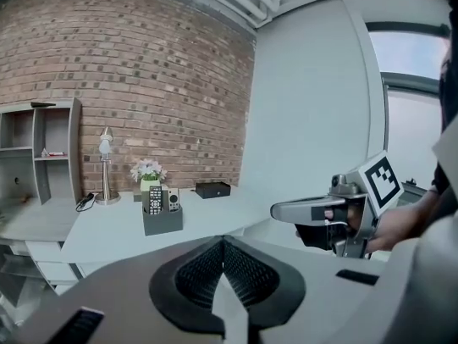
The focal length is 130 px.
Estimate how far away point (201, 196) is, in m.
0.912
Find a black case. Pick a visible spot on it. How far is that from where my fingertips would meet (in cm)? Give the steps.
Where the fingertips would meet: at (229, 234), depth ≈ 11.0 cm
Black case: at (216, 190), depth ≈ 93.6 cm
Forward = object depth - fingertip depth = 93.6 - 11.0 = 82.6 cm
Right of the fingertips ≈ -4.4 cm
Down from the fingertips ≈ 5.5 cm
Straight-line distance = √(forward² + right² + down²) = √(82.6² + (-4.4)² + 5.5²) = 82.9 cm
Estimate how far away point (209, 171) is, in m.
1.158
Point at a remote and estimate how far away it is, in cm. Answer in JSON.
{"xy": [156, 191], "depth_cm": 47.9}
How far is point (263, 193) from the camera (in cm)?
116.1
